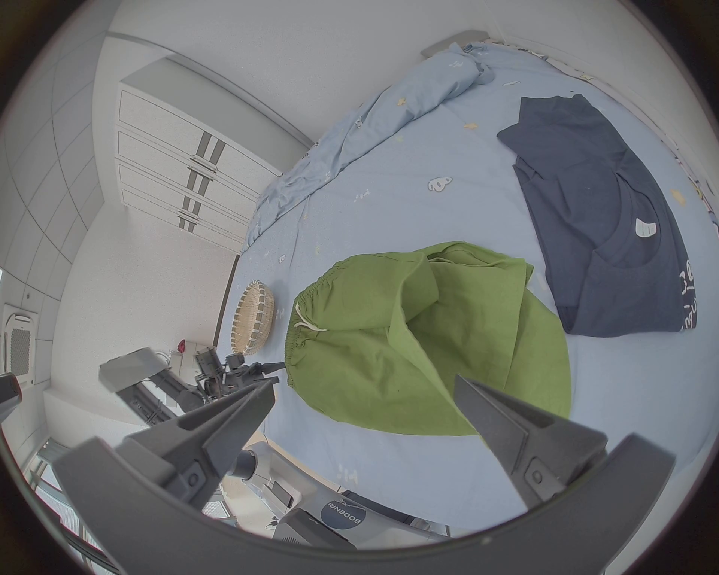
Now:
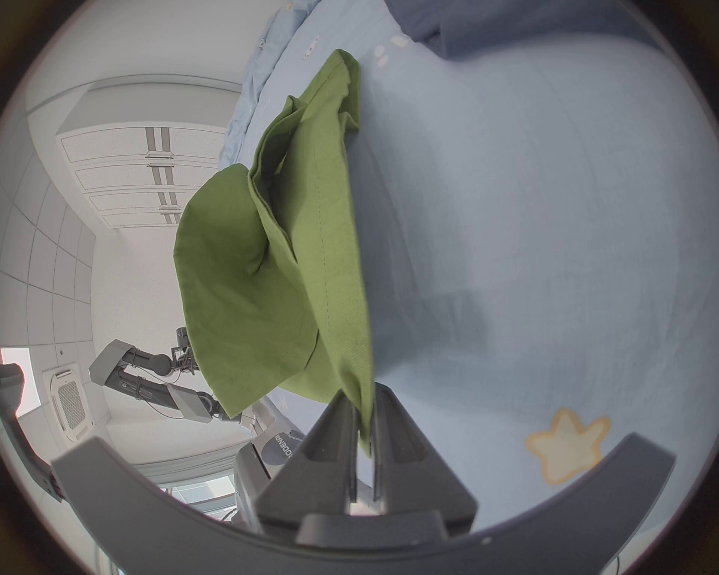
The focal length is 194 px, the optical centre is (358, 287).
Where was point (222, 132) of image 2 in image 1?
[274, 172]
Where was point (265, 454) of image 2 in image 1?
[327, 520]
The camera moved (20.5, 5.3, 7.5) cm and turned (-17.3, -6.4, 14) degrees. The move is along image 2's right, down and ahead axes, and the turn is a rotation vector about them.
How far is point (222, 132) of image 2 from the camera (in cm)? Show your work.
In image 1: (274, 172)
Lens distortion: too large to triangulate
Estimated depth ≈ 94.6 cm
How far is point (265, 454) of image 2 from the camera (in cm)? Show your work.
In image 1: (327, 520)
Lens distortion: too large to triangulate
Estimated depth ≈ 22.1 cm
